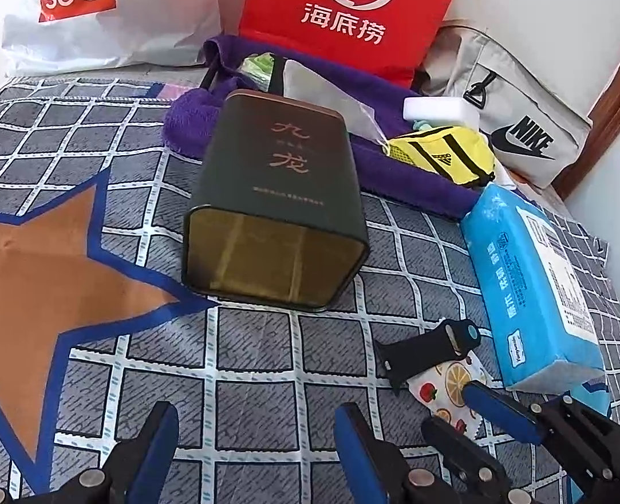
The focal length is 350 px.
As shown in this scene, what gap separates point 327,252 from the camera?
0.154m

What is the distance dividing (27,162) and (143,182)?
0.339 feet

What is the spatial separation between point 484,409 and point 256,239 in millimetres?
161

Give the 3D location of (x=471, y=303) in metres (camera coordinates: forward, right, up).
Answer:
(0.245, 0.123, -0.034)

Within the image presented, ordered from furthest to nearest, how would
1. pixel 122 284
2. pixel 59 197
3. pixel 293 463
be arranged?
pixel 59 197
pixel 122 284
pixel 293 463

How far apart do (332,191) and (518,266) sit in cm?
15.6

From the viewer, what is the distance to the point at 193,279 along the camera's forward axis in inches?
6.63

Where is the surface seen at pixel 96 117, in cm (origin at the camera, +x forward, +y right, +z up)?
(24.5, -17.2, 12.4)

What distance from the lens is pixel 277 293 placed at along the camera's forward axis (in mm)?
178

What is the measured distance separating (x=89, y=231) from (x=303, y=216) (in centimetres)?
12.5

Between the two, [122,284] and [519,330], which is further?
[519,330]

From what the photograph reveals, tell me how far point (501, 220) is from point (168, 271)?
24.0cm

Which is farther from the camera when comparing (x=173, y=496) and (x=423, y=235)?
(x=423, y=235)

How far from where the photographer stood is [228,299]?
0.179 m

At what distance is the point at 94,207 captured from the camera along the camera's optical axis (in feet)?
0.607

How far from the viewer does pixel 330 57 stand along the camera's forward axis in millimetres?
388

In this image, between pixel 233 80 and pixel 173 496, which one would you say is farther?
pixel 233 80

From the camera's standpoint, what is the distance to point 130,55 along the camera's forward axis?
291 mm

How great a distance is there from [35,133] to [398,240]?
30.2cm

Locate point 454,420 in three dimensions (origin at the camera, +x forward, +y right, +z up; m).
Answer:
(0.177, 0.088, -0.092)

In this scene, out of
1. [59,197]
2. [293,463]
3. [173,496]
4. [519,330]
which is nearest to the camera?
[173,496]

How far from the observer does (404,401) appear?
0.570 feet

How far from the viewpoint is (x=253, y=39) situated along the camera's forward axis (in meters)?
0.363
